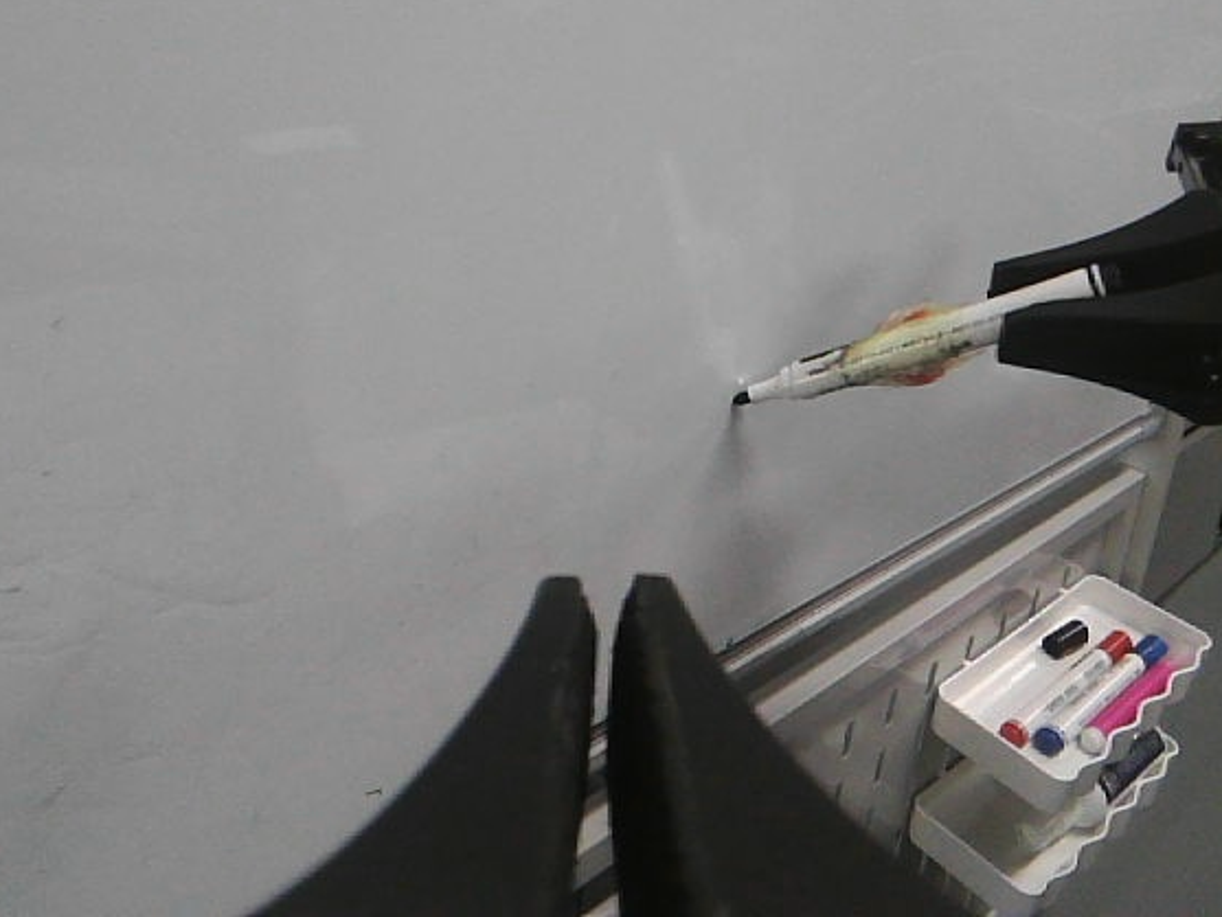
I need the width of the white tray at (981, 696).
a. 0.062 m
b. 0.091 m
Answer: b. 0.091 m
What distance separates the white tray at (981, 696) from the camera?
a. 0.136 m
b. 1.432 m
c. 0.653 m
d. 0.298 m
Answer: c. 0.653 m
